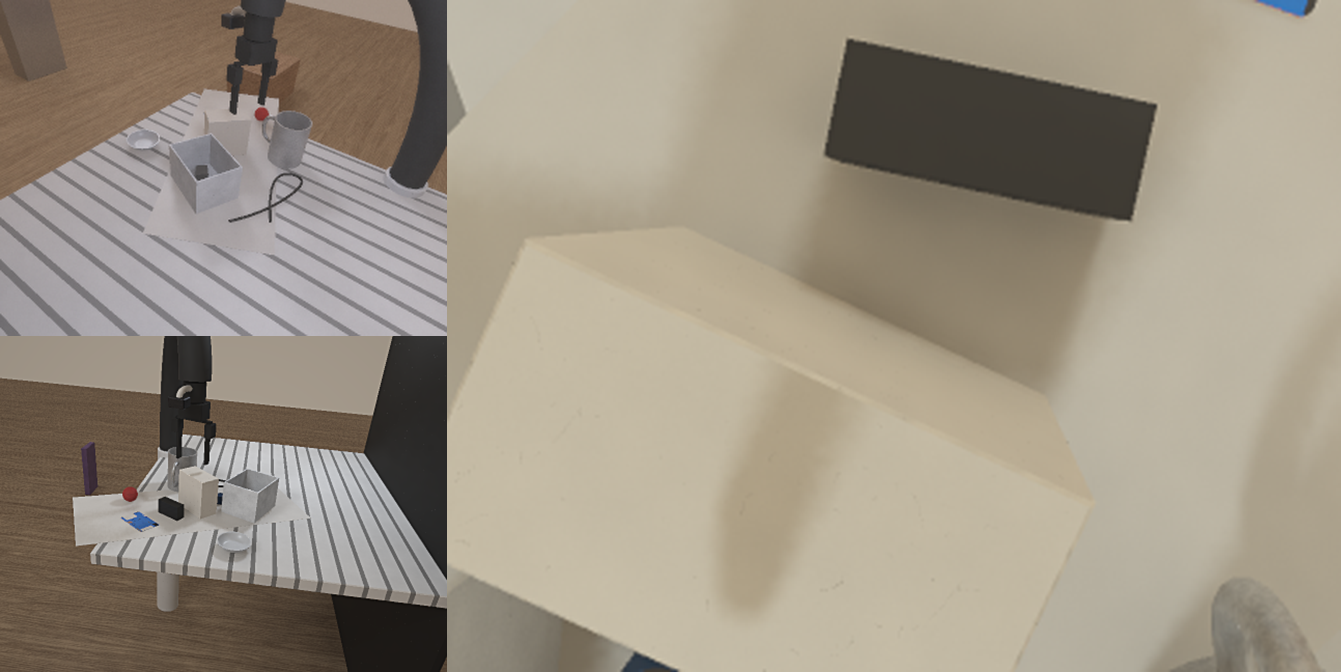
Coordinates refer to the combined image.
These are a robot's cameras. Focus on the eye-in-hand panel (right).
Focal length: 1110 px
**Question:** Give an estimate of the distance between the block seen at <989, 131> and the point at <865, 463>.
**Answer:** That's roughly 0.086 m.

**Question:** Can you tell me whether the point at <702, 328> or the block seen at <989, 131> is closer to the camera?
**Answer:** It's the point at <702, 328>.

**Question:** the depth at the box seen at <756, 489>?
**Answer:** Around 0.174 m.

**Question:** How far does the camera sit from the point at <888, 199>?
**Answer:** The camera is 0.267 m from the point at <888, 199>.

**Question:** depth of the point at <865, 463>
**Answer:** Approximately 0.173 m.

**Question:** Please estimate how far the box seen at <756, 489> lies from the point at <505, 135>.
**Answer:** Somewhere around 0.140 m.

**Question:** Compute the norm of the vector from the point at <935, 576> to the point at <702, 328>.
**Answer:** Close to 0.053 m.

